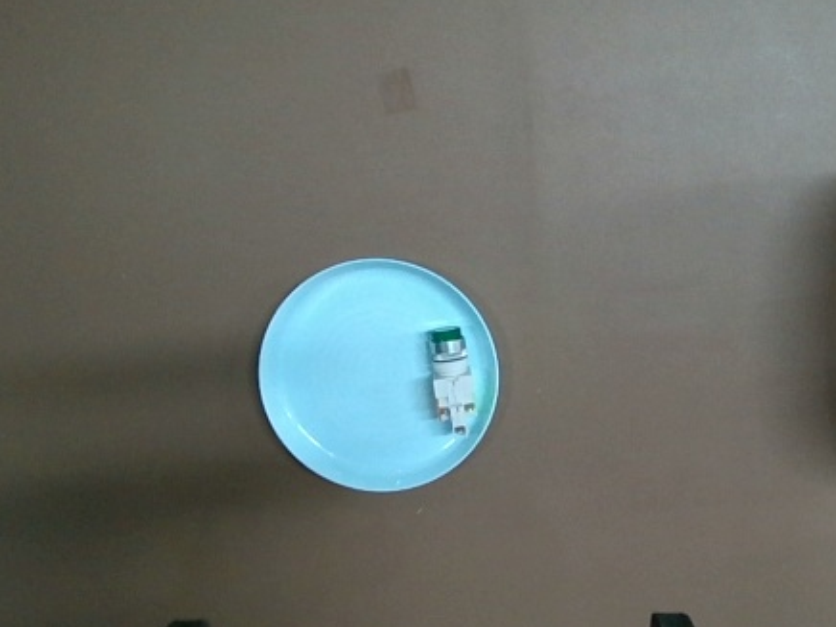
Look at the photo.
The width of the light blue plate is 0.18 m.
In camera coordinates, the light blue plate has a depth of 0.59 m.
